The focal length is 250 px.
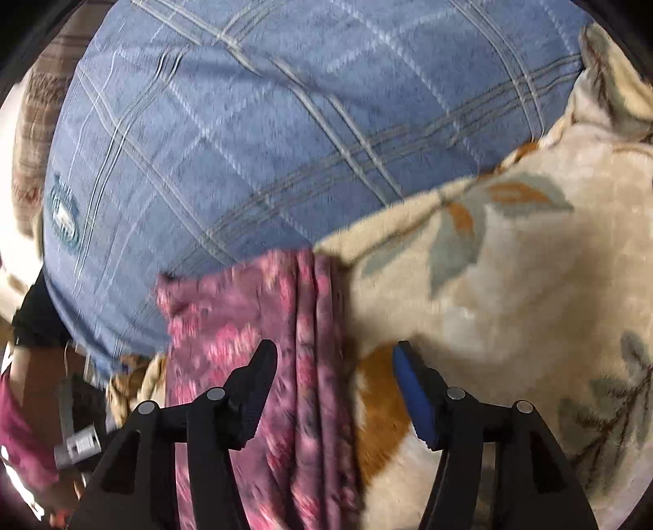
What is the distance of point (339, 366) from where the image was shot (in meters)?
0.168

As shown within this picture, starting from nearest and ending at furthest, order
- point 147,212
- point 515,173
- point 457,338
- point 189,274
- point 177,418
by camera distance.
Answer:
point 177,418 → point 457,338 → point 515,173 → point 147,212 → point 189,274

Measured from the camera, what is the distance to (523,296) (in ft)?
0.343

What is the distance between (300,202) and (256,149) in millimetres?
55

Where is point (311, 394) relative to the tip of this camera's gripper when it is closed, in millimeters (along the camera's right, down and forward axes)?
(-12, 41, 21)

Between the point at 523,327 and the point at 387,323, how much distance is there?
89 mm

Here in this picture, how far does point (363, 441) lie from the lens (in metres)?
0.124

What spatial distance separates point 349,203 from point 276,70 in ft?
0.379

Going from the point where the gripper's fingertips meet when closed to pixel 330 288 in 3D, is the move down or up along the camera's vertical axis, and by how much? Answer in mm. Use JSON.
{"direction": "up", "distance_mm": 27}

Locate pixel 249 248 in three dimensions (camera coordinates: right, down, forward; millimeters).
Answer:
(-73, -26, 225)

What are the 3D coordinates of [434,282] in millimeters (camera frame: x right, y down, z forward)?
(70, 4, 157)

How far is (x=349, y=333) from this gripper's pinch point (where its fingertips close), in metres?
0.055

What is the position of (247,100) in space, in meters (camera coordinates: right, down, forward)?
(-0.058, -0.124, 0.140)

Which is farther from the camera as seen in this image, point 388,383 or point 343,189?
point 343,189

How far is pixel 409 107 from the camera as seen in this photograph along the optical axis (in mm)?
134

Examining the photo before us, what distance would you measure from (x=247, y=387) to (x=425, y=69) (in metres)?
0.203

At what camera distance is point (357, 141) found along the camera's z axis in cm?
15.5

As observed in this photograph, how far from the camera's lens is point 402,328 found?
0.506 ft

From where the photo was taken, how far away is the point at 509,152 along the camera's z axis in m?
0.149

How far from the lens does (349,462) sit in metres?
0.119

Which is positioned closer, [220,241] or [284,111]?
[284,111]

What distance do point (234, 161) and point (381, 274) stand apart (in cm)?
14.5

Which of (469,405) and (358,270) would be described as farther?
(358,270)

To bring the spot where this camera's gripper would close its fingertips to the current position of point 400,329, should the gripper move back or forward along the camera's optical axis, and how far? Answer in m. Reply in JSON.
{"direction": "forward", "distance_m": 0.025}

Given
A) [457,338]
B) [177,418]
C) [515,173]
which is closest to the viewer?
[177,418]

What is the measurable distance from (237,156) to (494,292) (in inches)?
7.76

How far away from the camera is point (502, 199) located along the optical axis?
0.155m
